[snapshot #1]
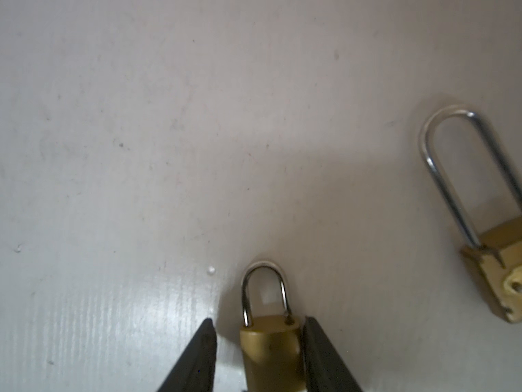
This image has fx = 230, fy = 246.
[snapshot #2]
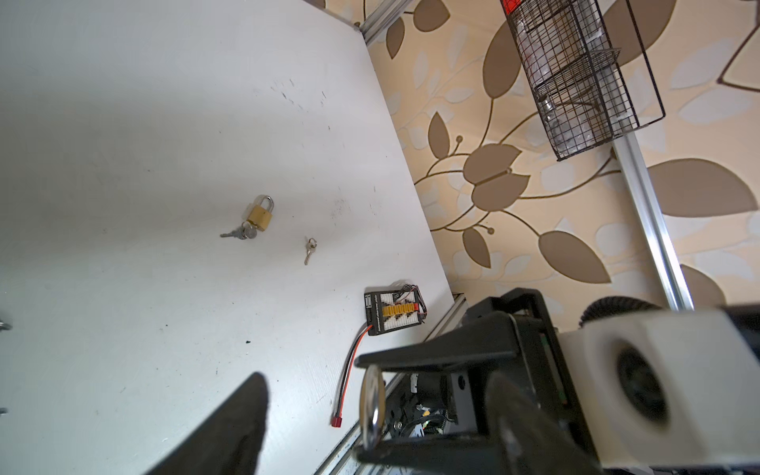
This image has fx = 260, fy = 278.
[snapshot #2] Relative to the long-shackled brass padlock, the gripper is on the right.
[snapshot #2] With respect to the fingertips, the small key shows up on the left side of the frame.
